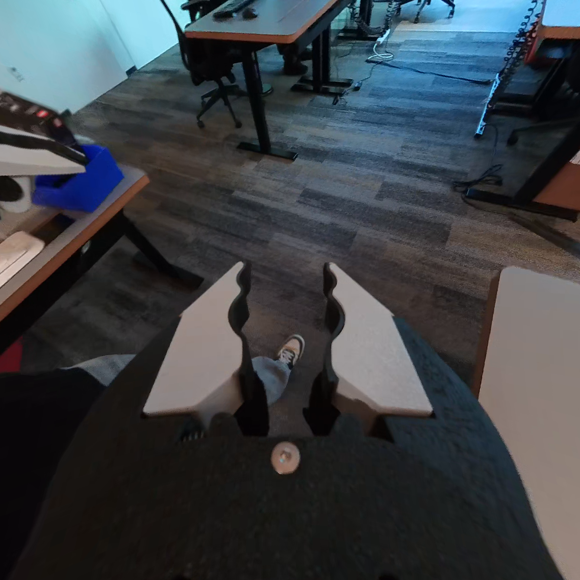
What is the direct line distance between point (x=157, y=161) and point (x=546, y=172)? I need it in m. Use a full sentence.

The segment joining point (x=157, y=161) and point (x=546, y=172) has a length of 2.792 m.

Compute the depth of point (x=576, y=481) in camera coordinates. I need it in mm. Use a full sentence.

Looking through the camera, point (x=576, y=481) is about 317 mm away.

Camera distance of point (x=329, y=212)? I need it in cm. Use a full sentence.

Point (x=329, y=212) sits 166.8 cm from the camera.

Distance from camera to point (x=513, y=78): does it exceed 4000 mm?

no

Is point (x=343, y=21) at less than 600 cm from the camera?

yes

